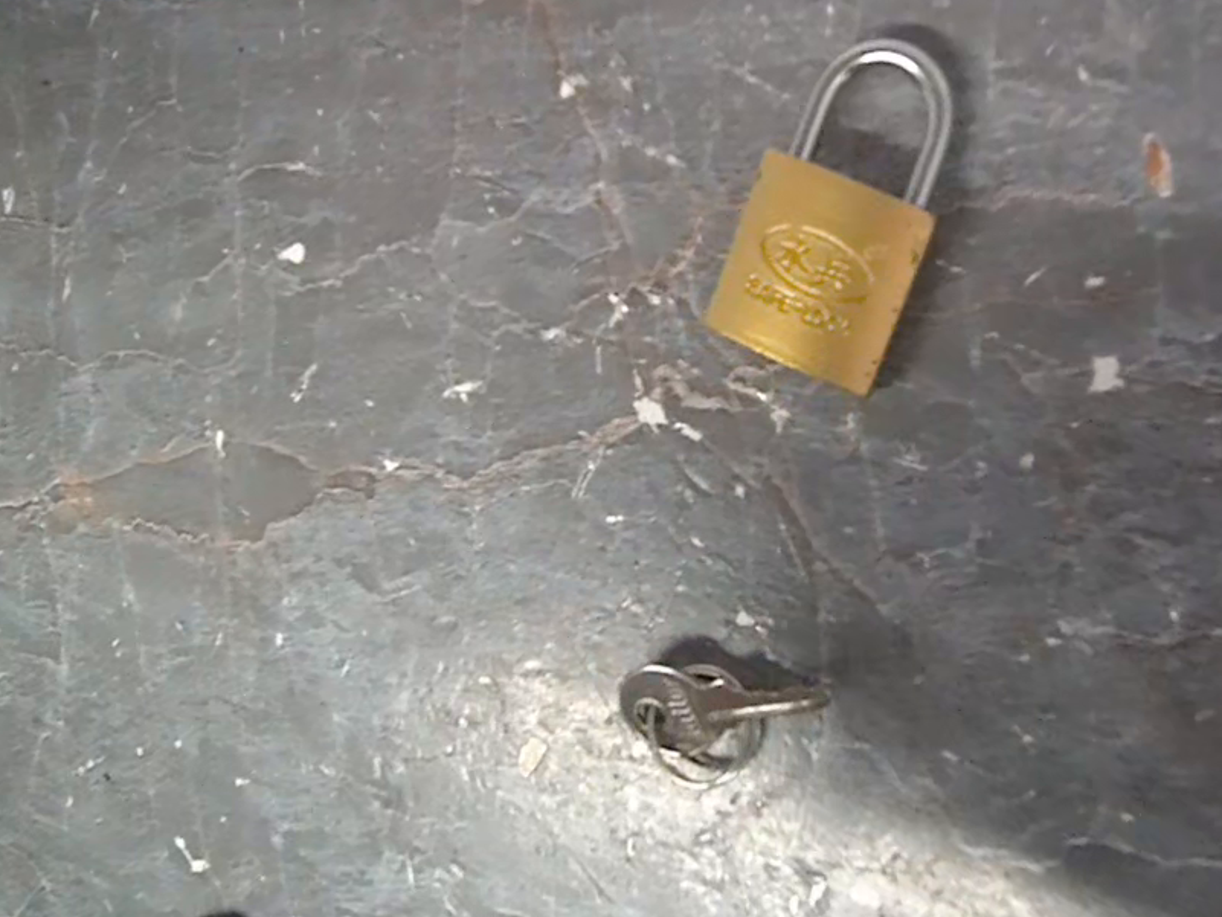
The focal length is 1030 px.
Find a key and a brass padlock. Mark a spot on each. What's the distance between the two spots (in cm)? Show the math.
Key: pixel (710, 713), depth ≈ 14.9 cm
Brass padlock: pixel (821, 273), depth ≈ 13.4 cm
Offset across the image ≈ 6.0 cm
Depth offset = 14.9 - 13.4 = 1.5 cm
Distance = √(offset across the image² + depth offset²) = √(6.0² + 1.5²) = 6.2 cm
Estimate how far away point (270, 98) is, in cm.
17.8
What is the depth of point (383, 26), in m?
0.170
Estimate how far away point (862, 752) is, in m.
0.143
